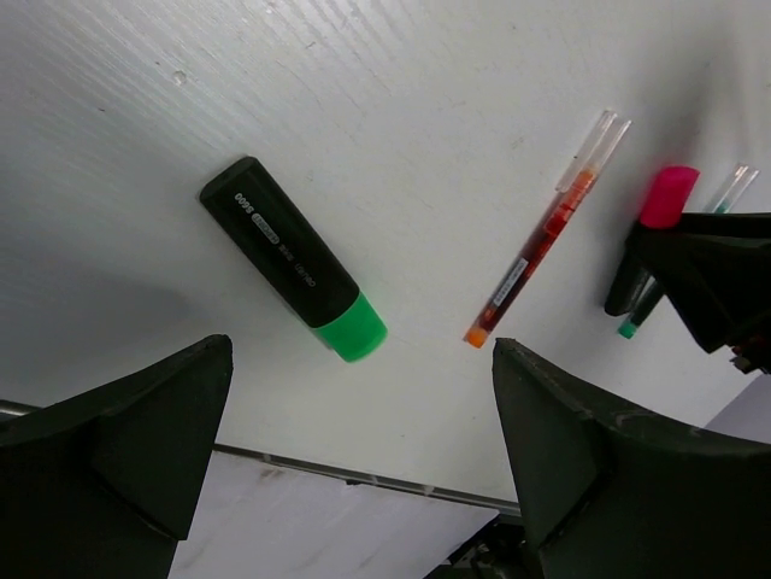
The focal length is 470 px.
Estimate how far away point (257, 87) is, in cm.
15.1
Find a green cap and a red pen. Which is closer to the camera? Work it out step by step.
Green cap: pixel (357, 332), depth ≈ 21.0 cm
Red pen: pixel (606, 135), depth ≈ 23.5 cm
Comparison: 21.0 < 23.5
Answer: green cap
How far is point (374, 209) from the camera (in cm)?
19.8
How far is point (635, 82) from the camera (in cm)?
22.6
